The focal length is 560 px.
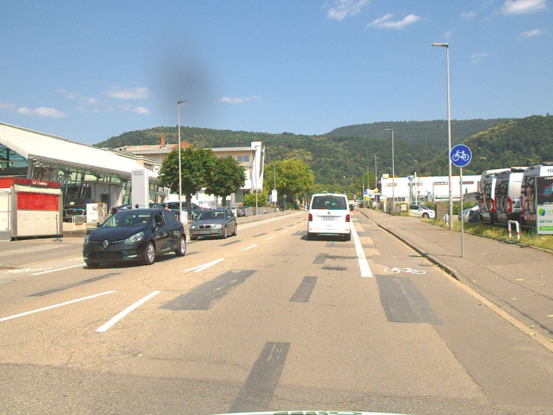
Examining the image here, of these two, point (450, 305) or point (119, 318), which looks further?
point (450, 305)

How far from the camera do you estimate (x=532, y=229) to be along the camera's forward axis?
17.8 meters

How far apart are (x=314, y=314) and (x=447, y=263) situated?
7440 millimetres

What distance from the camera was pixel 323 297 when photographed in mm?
9658

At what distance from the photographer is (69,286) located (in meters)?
11.0

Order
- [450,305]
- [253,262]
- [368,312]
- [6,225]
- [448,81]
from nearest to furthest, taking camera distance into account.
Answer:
[368,312]
[450,305]
[253,262]
[6,225]
[448,81]

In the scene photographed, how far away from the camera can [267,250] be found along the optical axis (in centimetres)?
1876

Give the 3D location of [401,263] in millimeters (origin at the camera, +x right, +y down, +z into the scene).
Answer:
(3490, 1473, 15488)

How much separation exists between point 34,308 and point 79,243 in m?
17.7

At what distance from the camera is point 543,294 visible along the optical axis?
30.8 ft

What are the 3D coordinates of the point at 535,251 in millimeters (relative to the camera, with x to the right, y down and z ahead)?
(7068, 1153, 15098)

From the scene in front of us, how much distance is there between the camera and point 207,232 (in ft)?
87.3

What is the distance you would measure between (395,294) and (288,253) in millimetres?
7971

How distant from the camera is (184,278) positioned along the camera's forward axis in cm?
1174

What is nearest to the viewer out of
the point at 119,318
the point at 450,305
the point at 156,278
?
the point at 119,318

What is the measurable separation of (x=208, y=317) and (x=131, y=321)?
3.40ft

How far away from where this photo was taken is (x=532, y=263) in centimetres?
1329

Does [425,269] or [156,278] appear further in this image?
[425,269]

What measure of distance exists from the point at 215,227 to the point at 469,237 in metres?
11.6

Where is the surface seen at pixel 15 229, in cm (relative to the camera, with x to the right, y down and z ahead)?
(-1208, 98, 2613)

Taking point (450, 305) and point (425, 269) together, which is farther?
point (425, 269)

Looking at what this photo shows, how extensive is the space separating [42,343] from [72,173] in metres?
37.0

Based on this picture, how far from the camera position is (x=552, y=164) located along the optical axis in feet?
61.4
